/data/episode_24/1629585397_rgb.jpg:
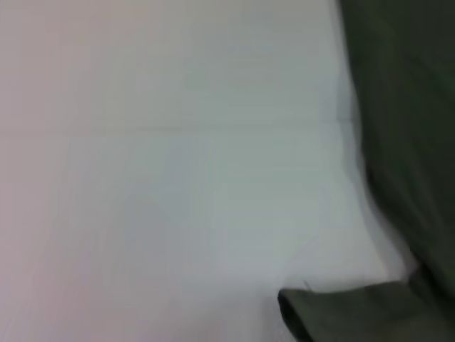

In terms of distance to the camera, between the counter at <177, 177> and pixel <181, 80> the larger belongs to pixel <181, 80>.
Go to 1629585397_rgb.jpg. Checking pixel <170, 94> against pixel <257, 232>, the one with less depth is pixel <257, 232>.
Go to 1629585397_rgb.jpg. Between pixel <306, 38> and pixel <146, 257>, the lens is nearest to pixel <146, 257>.
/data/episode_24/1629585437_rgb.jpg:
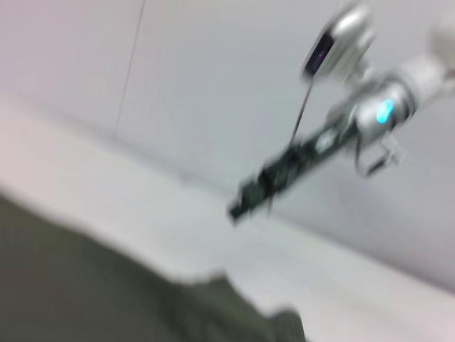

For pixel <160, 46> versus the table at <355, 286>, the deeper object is pixel <160, 46>.
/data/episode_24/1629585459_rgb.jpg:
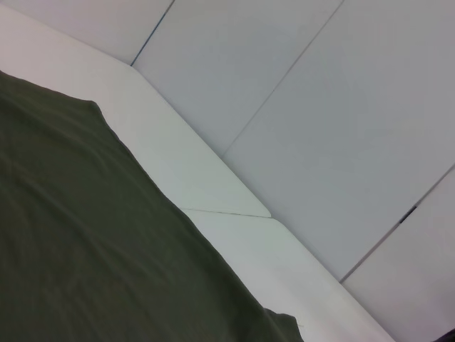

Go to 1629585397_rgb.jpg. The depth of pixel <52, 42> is 409 millimeters.
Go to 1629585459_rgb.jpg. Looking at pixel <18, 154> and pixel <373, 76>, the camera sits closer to pixel <18, 154>.
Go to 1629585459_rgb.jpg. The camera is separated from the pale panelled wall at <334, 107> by 872 millimeters.
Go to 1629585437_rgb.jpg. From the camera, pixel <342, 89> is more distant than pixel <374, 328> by 179 millimeters.
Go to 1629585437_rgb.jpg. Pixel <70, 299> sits 454 millimeters from the camera.
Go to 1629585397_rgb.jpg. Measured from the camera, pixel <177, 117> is 364 millimeters away.
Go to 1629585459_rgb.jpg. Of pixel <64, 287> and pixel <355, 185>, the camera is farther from pixel <355, 185>.
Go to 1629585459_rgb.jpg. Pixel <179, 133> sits 945 millimeters from the camera.
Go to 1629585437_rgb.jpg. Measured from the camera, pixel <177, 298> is 491 millimeters away.
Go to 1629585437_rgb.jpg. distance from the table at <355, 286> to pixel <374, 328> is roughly 114 millimeters
